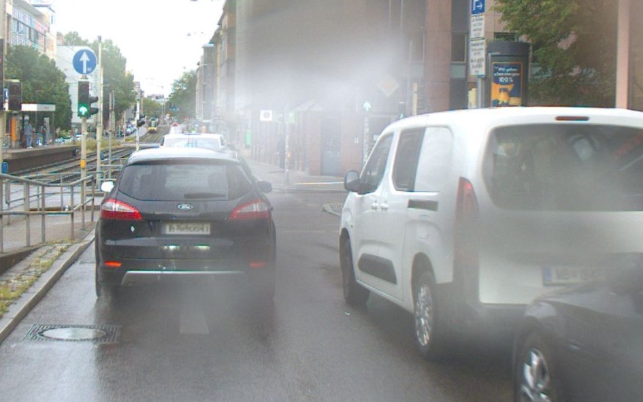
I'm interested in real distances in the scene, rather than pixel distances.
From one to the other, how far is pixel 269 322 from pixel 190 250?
937 mm

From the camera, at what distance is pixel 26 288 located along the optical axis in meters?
10.7

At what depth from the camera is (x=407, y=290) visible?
905 cm

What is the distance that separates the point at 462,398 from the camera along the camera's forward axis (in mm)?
7707

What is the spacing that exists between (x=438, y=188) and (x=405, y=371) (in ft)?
4.38

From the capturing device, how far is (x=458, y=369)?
7602 mm

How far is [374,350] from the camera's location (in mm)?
8422

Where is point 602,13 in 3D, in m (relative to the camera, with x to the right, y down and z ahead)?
(9.19, -5.90, 37.14)

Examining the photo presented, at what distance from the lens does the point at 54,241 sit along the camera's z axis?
53.4ft

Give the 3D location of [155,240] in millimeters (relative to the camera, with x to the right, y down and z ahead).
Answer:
(-1495, 340, 9823)

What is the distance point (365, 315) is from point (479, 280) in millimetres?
2702

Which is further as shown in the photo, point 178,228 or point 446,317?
point 178,228

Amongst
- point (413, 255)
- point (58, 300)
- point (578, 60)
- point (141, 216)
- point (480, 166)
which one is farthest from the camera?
point (578, 60)

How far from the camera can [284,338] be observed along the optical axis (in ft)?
31.8

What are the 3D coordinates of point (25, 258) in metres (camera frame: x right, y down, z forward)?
(-3.63, 0.69, 13.26)

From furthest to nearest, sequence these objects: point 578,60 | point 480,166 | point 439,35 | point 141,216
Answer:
point 439,35, point 578,60, point 141,216, point 480,166

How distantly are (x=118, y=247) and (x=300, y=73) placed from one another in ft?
139

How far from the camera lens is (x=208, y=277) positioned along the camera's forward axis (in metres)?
9.93

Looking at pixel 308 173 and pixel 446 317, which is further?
pixel 308 173

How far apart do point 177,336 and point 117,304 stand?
0.77 metres

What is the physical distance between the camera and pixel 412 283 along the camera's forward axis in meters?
8.59

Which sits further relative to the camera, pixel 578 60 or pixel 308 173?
pixel 308 173

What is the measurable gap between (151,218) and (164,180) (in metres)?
0.35
